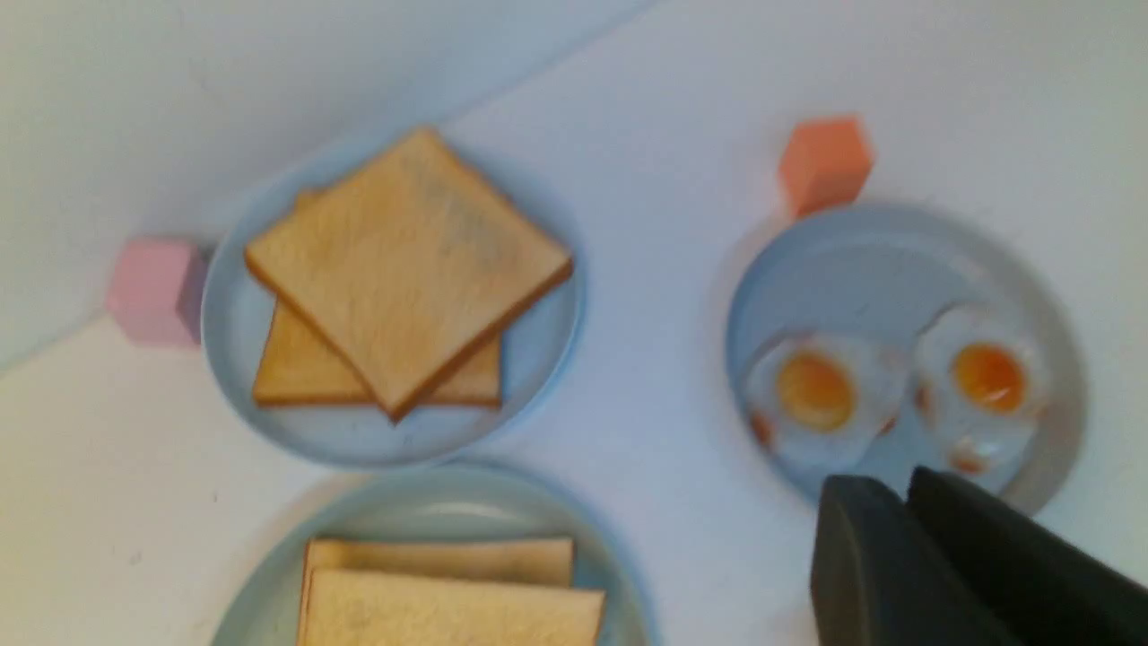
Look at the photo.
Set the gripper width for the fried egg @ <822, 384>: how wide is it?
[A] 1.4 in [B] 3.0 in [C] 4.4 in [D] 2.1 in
[B]
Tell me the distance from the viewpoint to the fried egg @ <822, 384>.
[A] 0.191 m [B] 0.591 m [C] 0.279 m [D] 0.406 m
[D]
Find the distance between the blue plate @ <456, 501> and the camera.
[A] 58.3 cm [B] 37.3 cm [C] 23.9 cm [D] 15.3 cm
[B]
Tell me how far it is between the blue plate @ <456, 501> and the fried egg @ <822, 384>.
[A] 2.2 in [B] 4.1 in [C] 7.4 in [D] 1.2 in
[C]
